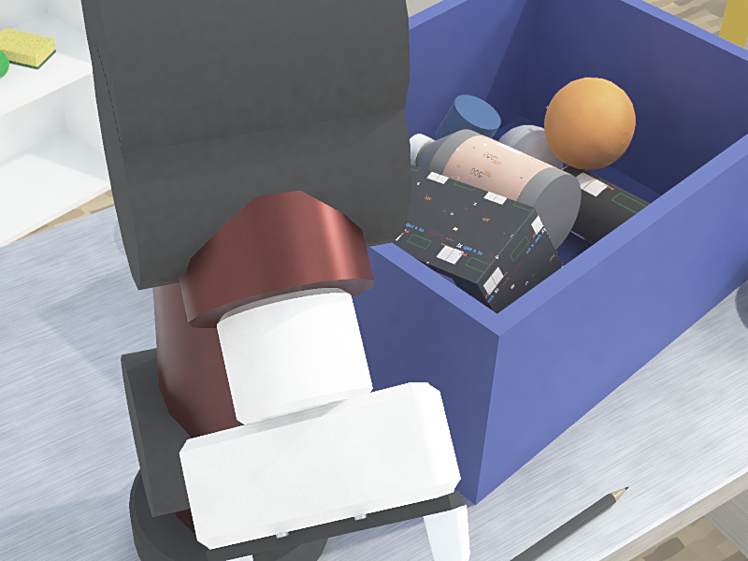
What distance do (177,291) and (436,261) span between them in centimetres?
28.8

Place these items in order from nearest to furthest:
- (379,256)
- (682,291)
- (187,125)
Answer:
(187,125) → (379,256) → (682,291)

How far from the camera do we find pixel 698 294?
3.324ft

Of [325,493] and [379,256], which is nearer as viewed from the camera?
[325,493]

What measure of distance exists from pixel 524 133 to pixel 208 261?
2.174ft

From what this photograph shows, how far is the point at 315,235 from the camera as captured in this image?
49.8 cm

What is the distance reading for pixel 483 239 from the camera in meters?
0.866

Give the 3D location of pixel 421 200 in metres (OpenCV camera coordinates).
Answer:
(0.034, -0.058, 0.916)

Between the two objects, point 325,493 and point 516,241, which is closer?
point 325,493

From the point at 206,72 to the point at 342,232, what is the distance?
87 mm

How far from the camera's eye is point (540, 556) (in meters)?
0.867

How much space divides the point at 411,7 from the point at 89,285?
1660 mm

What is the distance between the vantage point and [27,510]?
2.895 feet

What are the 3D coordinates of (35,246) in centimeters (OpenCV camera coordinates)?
(-29.0, -2.9, 108.6)

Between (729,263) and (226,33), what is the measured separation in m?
0.668

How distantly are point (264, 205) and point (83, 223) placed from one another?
65.2 centimetres

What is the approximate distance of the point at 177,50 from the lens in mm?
455

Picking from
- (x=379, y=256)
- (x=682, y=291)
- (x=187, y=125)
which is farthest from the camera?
(x=682, y=291)

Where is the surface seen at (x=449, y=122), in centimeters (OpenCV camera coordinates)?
(6.2, -13.0, 104.3)

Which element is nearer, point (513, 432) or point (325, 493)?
point (325, 493)

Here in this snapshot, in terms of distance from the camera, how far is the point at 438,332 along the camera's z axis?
83.0cm

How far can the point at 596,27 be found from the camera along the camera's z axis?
1123 millimetres

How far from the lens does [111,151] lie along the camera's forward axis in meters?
0.526
